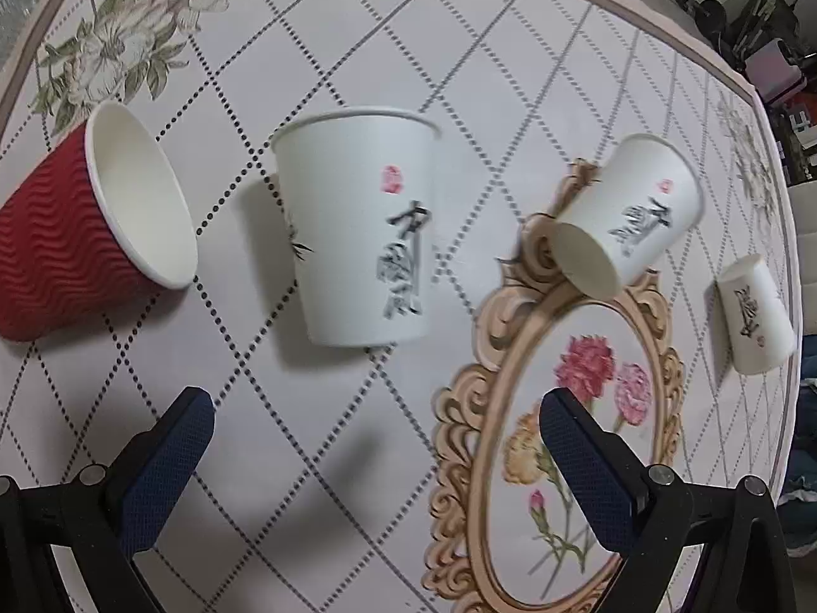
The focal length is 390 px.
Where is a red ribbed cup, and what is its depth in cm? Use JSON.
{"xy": [48, 264], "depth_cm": 10.6}
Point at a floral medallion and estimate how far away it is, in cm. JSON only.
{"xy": [522, 567], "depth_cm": 19.3}
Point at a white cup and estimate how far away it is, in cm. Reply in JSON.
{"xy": [353, 170], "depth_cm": 13.6}
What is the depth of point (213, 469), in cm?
17.2
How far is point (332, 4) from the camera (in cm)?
21.2
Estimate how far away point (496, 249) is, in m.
0.211
